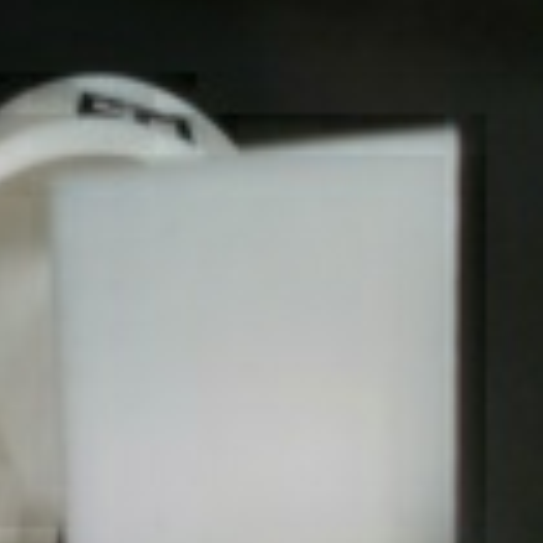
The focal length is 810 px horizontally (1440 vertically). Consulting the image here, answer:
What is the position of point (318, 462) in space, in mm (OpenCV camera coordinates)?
(5, 11, 82)

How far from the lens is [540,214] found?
0.175 metres

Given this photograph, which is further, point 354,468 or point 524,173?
point 524,173

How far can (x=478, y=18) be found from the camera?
0.549 feet

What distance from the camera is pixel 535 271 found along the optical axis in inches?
6.96

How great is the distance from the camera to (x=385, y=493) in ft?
0.271

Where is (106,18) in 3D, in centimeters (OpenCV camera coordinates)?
(-3.2, -2.8, 15.4)

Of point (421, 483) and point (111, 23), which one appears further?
point (111, 23)

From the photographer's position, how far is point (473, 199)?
173 millimetres

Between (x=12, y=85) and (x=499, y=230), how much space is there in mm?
100

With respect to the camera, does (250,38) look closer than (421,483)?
No

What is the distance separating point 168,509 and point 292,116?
0.089 meters

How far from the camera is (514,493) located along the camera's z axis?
183 millimetres

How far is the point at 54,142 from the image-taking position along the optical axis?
0.118 m

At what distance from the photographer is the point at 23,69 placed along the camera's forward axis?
0.153 meters

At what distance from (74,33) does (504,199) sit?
0.090 m

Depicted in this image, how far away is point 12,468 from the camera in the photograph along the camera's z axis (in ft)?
0.496

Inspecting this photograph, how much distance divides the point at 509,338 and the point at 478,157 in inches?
0.92

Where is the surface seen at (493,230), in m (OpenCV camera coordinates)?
(0.046, -0.005, 0.174)

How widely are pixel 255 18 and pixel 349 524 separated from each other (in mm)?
88
